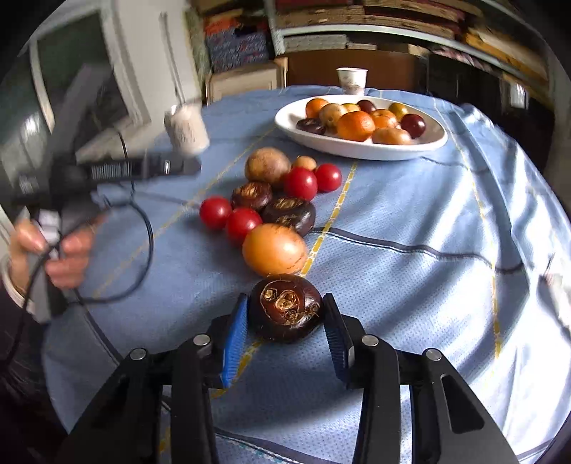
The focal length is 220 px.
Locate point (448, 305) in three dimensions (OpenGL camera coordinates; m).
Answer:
(0.108, -0.041, -0.113)

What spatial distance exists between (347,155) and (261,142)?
0.15 meters

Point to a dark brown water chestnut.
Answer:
[286, 307]

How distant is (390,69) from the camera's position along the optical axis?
85.8 cm

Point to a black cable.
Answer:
(151,238)

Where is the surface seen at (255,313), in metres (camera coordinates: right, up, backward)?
(-0.017, -0.037, -0.112)

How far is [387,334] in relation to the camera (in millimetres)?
111

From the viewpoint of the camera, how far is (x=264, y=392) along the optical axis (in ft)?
0.32

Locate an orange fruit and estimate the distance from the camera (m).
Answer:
[274, 249], 0.132 m

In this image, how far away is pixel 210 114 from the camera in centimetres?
51.7

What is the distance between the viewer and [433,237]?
154mm

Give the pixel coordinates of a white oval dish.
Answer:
[286,121]

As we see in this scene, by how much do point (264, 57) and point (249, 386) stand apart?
1720mm

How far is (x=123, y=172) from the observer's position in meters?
0.11

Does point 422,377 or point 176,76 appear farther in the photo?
point 176,76

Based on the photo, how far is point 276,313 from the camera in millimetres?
109

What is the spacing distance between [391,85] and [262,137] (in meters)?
1.16

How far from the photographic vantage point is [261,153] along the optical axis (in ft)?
0.65

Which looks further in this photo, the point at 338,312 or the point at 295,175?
the point at 295,175

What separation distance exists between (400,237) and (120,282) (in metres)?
0.25

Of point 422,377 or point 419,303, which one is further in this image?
point 419,303
